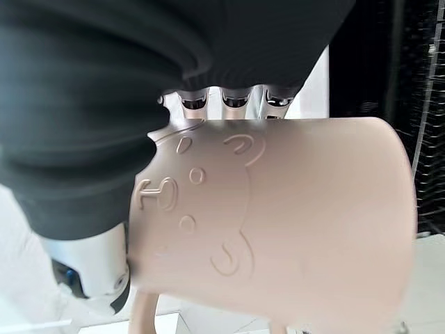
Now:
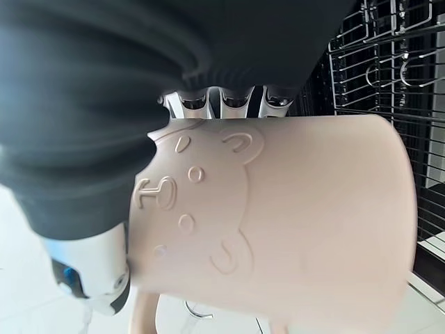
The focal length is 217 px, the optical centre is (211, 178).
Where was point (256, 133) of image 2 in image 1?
moved
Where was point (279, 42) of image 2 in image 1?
on the gripper
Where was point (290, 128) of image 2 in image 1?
moved
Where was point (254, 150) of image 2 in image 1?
moved
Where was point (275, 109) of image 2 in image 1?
on the gripper
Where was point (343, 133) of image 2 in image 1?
moved
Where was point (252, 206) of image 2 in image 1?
moved
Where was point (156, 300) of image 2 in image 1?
on the gripper
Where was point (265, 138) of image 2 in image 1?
moved
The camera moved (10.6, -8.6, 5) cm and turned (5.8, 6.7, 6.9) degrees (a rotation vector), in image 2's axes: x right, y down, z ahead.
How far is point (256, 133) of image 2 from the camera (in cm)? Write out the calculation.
Match in image 1: it moved, so can't triangulate
Estimated depth: about 9.0 cm
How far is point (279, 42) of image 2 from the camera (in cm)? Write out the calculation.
Match in image 1: it moves with the camera, so can't triangulate
Estimated depth: about 6.1 cm
